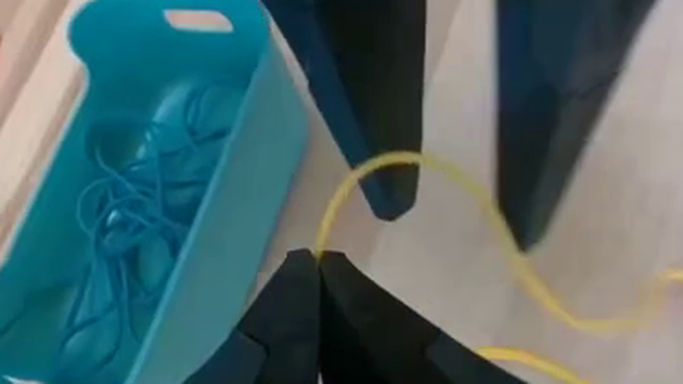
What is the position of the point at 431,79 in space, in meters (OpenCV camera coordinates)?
(0.034, -0.043, 0.234)

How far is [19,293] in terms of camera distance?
228mm

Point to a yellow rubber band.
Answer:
(528,273)

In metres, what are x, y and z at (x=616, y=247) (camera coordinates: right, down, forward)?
(0.081, 0.017, 0.191)

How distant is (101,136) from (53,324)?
3.35 inches

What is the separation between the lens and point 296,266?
0.101 meters

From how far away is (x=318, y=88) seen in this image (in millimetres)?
130

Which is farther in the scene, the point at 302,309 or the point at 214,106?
the point at 214,106

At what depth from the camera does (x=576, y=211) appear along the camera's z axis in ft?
0.651

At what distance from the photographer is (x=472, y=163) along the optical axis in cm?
21.6

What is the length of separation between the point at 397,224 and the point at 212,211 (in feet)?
0.233

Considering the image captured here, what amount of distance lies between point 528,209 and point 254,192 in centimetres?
10.6

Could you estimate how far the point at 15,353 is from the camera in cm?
21.0

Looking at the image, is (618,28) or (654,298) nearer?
(618,28)

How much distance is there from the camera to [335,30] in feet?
0.401

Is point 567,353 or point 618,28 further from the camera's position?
point 567,353

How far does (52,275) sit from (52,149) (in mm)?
84

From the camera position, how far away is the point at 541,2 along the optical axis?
0.301ft
